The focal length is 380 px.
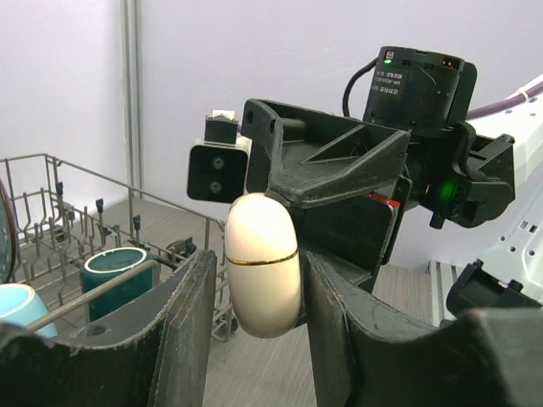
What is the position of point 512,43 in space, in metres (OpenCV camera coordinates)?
(0.378, -0.250, 0.593)

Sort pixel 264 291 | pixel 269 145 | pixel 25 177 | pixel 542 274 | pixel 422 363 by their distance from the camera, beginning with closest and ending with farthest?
1. pixel 422 363
2. pixel 264 291
3. pixel 269 145
4. pixel 542 274
5. pixel 25 177

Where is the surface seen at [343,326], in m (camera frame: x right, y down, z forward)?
(0.015, 0.026, 0.078)

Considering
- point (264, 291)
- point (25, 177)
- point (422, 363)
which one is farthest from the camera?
point (25, 177)

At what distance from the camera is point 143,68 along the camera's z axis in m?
0.846

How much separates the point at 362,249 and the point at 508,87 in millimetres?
572

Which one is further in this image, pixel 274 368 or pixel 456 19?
pixel 456 19

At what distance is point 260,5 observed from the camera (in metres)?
0.713

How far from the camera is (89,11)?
0.731 metres

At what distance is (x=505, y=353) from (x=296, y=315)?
3.53 inches

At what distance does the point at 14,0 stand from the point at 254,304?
72.9 centimetres

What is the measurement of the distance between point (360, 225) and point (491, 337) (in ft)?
0.546

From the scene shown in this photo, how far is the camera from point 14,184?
2.153ft

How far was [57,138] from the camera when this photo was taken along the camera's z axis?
72.3 centimetres

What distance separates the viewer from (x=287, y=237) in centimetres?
11.2

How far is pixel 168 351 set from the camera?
0.253 feet

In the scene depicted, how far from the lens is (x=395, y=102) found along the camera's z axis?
0.251 m

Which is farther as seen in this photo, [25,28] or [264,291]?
[25,28]

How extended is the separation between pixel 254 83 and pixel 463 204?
569mm

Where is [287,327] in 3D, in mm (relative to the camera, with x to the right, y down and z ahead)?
(5, 39, 118)

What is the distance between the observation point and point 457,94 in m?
0.263

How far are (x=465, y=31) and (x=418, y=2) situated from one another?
3.55 inches
